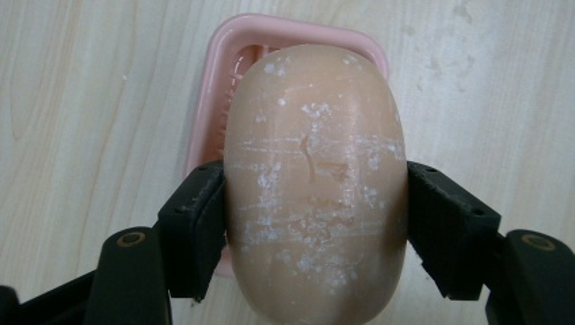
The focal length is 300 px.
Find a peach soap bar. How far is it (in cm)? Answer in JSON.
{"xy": [316, 167], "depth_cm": 7.6}
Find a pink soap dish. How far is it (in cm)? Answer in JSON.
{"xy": [250, 35], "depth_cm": 14.1}
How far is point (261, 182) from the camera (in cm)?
7.8
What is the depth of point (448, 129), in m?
0.166
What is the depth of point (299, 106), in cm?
7.8
